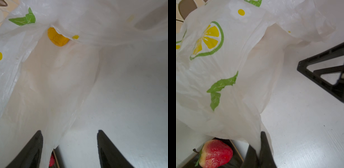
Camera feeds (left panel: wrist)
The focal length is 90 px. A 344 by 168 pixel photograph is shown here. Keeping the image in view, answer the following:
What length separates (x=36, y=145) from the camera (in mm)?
75

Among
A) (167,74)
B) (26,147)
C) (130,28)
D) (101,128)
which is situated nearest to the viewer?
(26,147)

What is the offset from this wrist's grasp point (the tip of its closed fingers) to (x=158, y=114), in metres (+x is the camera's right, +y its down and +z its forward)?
(0.117, -0.009, 0.056)

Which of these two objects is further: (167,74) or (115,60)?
(115,60)

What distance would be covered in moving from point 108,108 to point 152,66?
9.4 cm

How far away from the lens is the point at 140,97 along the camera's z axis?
0.163m

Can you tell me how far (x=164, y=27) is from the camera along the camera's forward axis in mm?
146

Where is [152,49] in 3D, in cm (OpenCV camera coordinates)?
(9.8, -4.8, 15.4)

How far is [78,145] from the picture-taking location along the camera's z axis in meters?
0.242

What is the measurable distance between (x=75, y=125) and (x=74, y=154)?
0.073 meters

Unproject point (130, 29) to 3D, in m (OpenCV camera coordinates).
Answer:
(0.077, -0.085, 0.170)

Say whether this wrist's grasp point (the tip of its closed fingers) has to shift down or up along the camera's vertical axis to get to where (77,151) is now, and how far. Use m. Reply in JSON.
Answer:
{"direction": "down", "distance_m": 0.112}

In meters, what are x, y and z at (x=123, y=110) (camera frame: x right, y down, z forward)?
(0.067, 0.043, 0.178)

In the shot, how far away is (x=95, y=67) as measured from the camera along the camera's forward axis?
21.3cm

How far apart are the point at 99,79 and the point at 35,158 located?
16.5 cm

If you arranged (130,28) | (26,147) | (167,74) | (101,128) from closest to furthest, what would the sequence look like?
(26,147) < (167,74) < (130,28) < (101,128)

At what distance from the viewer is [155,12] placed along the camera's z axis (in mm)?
151

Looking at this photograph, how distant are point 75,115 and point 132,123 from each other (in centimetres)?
12.8

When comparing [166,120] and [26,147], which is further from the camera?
[166,120]

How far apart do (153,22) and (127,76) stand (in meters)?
0.080

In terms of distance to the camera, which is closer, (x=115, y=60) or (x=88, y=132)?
(x=115, y=60)

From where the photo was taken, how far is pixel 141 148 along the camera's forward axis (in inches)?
6.39

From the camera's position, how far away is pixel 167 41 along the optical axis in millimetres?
144

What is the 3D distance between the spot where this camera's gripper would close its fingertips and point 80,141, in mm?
166

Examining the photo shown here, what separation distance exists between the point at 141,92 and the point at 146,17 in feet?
0.354

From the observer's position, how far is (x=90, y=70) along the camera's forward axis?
221 mm

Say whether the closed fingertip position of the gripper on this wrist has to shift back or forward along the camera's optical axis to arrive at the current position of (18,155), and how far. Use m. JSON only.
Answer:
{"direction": "back", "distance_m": 0.036}
